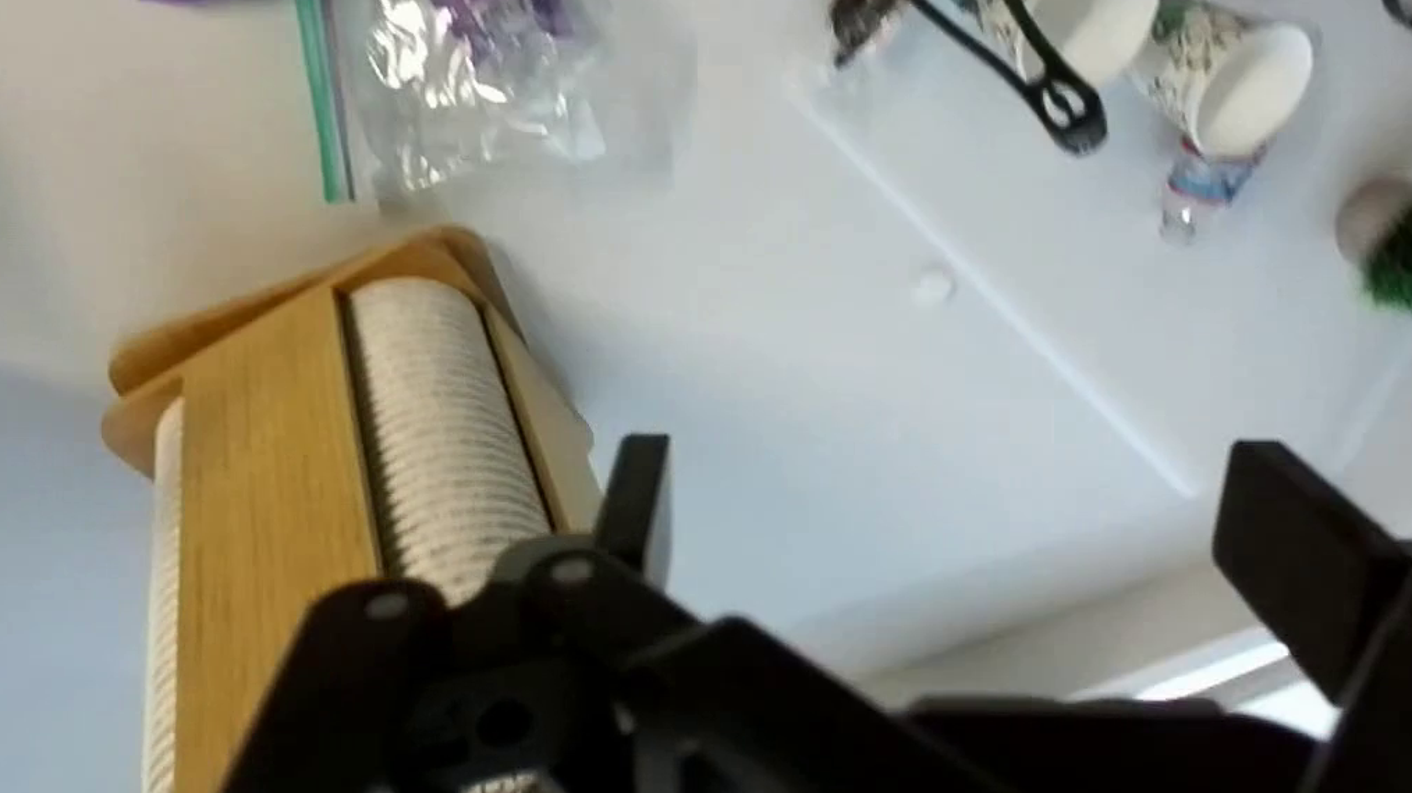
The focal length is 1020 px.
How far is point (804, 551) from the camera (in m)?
0.966
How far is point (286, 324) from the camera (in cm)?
55.7
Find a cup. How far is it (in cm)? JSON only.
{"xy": [1221, 71], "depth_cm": 64.3}
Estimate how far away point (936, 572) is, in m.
1.078
